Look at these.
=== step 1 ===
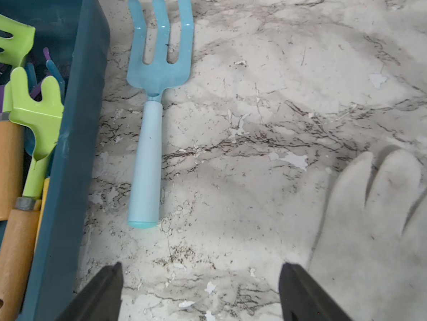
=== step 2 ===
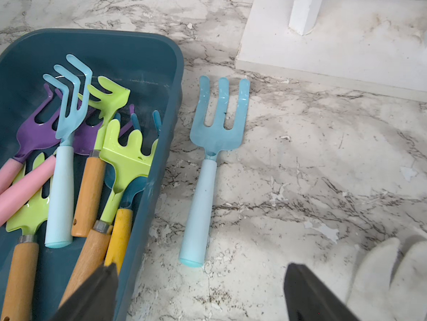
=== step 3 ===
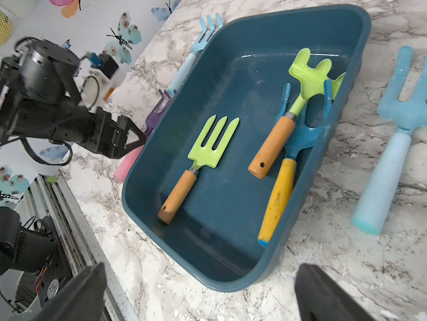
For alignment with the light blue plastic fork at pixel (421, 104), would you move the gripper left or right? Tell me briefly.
Right!
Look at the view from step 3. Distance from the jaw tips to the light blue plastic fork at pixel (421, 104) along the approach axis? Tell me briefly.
The light blue plastic fork at pixel (421, 104): 19.0 centimeters.
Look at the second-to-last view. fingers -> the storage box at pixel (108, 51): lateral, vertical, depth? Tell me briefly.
The storage box at pixel (108, 51) is 11.5 centimeters left, 4.6 centimeters up and 27.0 centimeters forward.
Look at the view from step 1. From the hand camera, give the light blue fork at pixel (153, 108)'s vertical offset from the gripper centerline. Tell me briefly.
You need 1.7 centimeters up.
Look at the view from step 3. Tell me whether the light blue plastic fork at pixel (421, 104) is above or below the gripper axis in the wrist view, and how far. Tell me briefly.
It's 0.5 centimeters up.
